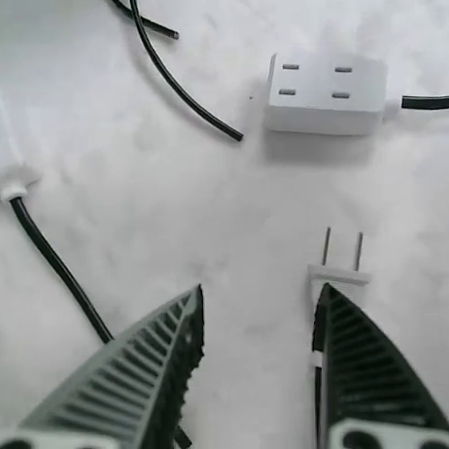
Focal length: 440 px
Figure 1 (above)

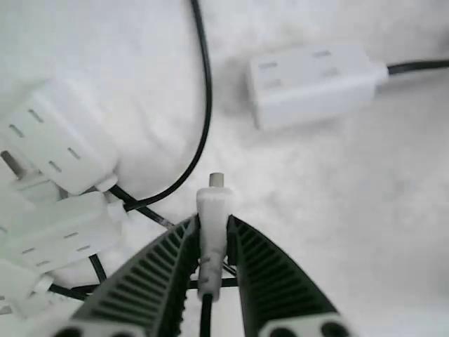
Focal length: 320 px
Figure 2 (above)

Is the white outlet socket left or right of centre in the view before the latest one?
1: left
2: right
2
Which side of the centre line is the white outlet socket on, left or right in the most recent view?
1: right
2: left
1
